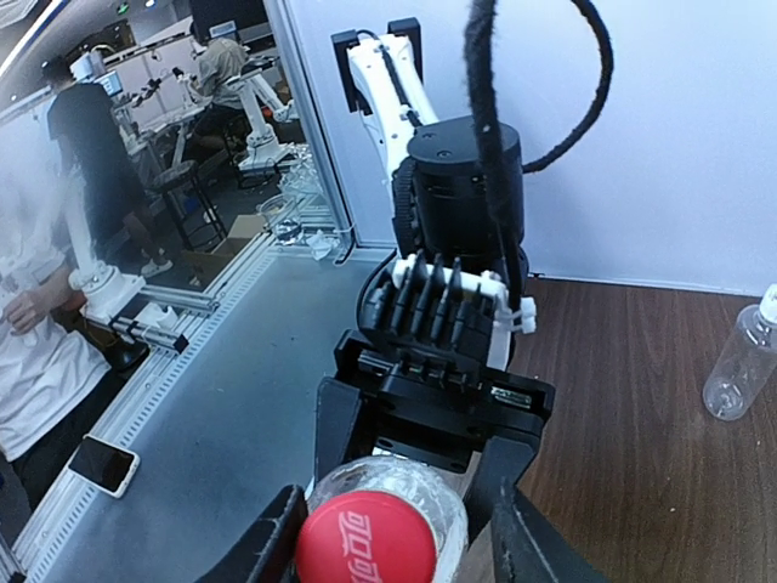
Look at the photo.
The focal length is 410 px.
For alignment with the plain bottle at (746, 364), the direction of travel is right.
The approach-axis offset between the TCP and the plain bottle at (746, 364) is 204 mm.
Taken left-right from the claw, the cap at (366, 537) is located 7 mm left.
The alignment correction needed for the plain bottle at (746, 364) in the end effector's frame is 375 mm right and 118 mm down.
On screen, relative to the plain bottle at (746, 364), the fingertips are lower.
